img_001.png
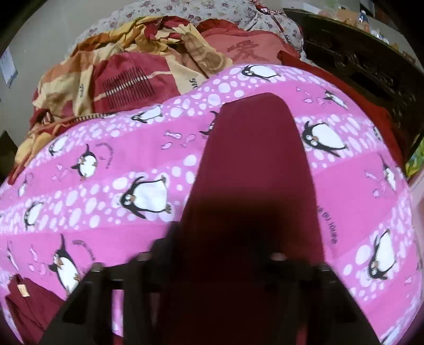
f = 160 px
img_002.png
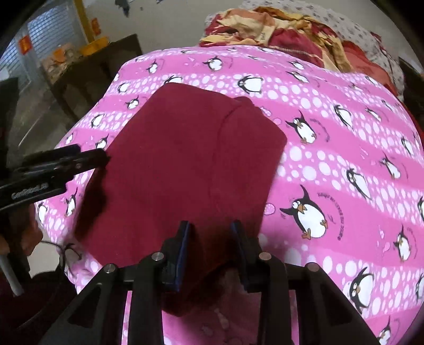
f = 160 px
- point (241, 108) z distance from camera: 174 mm
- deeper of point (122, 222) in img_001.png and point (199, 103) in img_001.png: Point (199, 103) in img_001.png
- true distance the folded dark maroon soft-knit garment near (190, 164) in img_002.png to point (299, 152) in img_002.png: 149 mm
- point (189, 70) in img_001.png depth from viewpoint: 387 mm
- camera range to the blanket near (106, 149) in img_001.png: 183 mm
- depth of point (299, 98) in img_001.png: 164 mm
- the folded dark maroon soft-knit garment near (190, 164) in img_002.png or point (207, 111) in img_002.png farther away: Point (207, 111) in img_002.png
